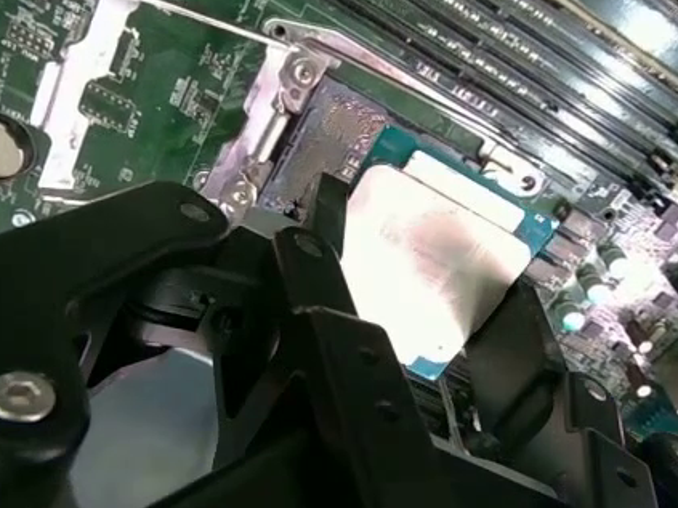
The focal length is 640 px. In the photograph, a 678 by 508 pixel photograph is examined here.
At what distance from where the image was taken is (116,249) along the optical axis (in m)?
0.09

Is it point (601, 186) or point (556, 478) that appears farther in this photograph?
point (601, 186)

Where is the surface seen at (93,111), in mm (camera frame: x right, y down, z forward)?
(-80, -46, 214)

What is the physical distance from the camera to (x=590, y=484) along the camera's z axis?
8.7cm

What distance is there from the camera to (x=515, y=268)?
0.15 m

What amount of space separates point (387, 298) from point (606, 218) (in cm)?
10.7

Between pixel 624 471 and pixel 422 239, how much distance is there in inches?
2.74

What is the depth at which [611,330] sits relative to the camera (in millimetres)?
240

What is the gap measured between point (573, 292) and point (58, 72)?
0.18m

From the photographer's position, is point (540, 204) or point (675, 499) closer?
point (675, 499)

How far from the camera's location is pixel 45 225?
9.1 centimetres

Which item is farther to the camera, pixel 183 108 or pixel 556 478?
pixel 183 108

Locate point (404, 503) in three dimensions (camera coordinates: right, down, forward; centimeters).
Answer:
(0.7, 2.7, 6.6)

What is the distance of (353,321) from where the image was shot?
0.09m

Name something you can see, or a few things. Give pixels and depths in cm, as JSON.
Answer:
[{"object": "cpu", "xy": [439, 263], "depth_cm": 14.9}]

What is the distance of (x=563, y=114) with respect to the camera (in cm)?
20.2

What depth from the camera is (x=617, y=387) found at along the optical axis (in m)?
0.25

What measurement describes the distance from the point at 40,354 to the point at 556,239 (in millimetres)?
183
